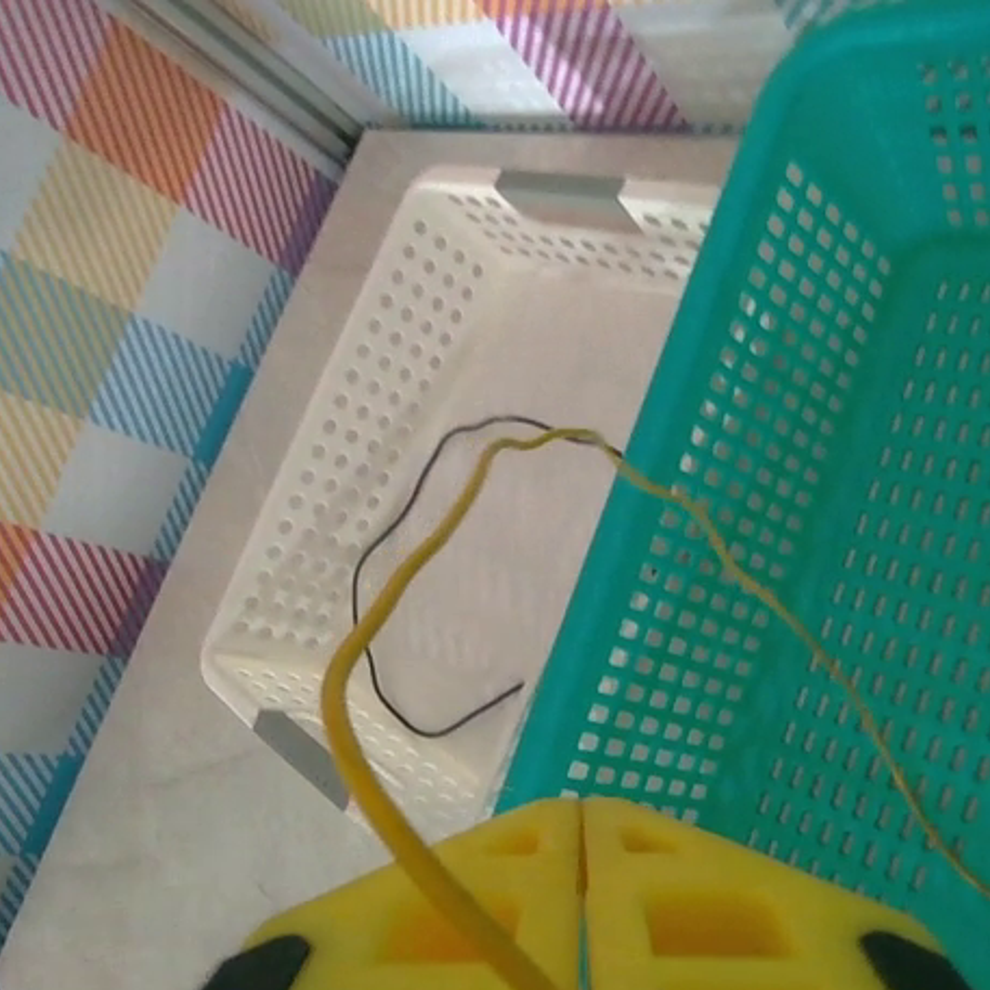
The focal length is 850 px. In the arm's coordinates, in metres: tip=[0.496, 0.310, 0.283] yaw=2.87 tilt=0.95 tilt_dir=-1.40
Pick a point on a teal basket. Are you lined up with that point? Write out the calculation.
Teal basket: at (752, 434)
Where the gripper would land if it went straight down: (960, 842)
Offset right in the image ≈ -0.044 m
Offset up in the image ≈ 0.149 m
Image right, in the arm's axes = (cos(yaw), sin(yaw)) = (cos(2.87), sin(2.87)) = (-0.963, 0.268)
Image up, in the arm's axes = (-sin(yaw), cos(yaw)) = (-0.268, -0.963)
Move = offset right × image right + offset up × image up = -0.044 × (-0.963, 0.268) + 0.149 × (-0.268, -0.963) = (0.002, -0.155) m
Target = tip + move = (0.496, 0.310) + (0.002, -0.155) = (0.498, 0.155) m
Distance to move = √(0.002² + (-0.155)²) = 0.155 m
Lined up (within 0.02 m)? 0.155 ≥ 0.02, so no
